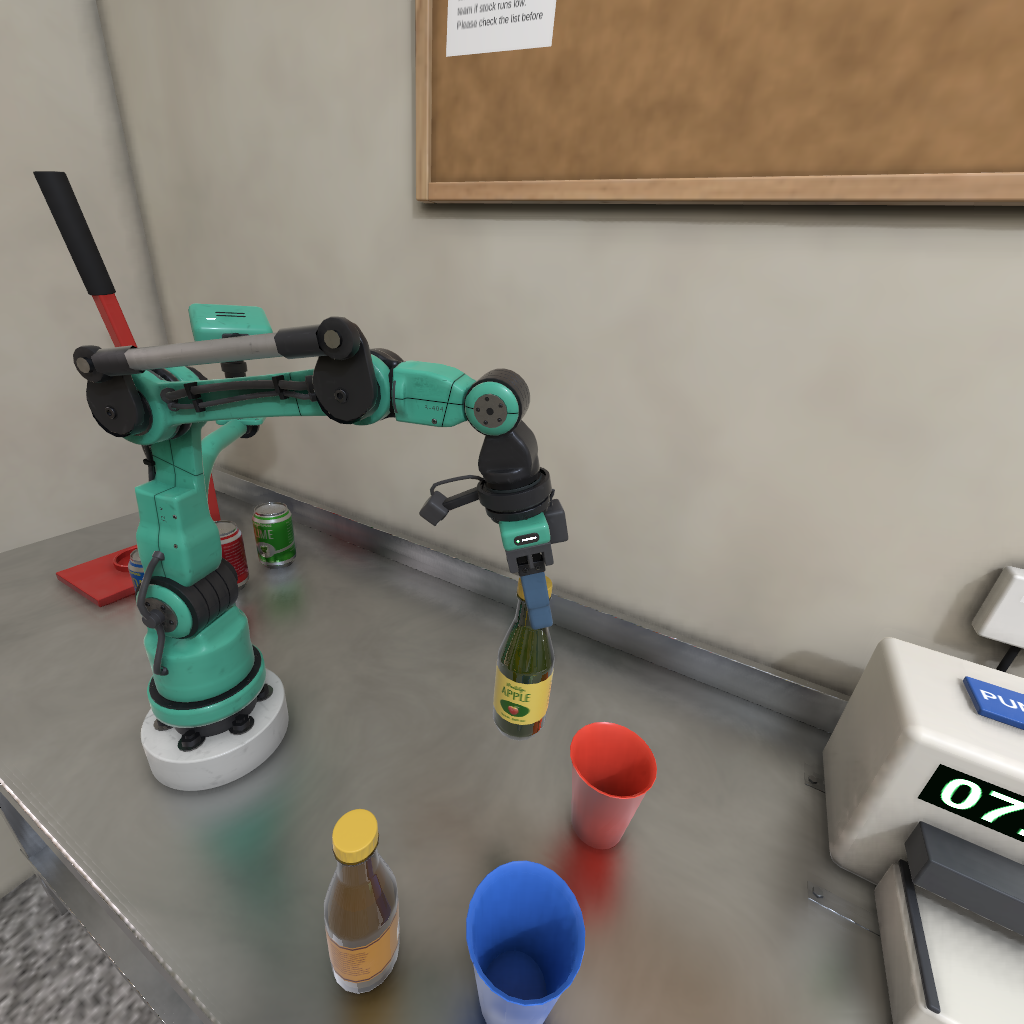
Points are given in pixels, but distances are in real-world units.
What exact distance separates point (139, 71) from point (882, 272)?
126.9cm

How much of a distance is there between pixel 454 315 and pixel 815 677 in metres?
0.74

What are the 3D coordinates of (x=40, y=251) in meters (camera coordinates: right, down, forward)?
(-0.886, -0.489, 0.896)

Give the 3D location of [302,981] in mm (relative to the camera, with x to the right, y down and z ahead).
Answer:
(-168, 376, 382)

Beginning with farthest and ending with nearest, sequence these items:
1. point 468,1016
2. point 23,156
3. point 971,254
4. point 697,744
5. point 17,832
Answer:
point 17,832 > point 23,156 > point 697,744 > point 971,254 > point 468,1016

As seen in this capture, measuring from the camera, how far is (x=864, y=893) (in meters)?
0.47

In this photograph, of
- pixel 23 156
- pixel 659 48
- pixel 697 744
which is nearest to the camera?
pixel 659 48

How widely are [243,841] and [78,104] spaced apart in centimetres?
128.2

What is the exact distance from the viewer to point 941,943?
15.67 inches

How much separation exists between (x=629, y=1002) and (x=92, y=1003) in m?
1.28

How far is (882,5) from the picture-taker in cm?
42.1

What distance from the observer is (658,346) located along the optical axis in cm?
61.2

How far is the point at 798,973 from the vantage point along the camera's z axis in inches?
16.23

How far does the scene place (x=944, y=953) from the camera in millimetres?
392

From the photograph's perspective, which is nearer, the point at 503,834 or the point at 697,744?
the point at 503,834

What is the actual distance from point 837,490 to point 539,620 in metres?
0.42

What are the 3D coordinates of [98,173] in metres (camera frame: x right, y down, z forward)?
(-0.813, -0.665, 0.937)

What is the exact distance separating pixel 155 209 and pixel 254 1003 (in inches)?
51.01

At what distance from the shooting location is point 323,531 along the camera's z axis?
41.08 inches

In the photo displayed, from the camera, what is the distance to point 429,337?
77.2 cm

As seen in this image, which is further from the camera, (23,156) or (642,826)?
(23,156)

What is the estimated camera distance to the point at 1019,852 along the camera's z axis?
0.40m

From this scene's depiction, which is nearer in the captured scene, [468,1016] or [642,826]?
[468,1016]
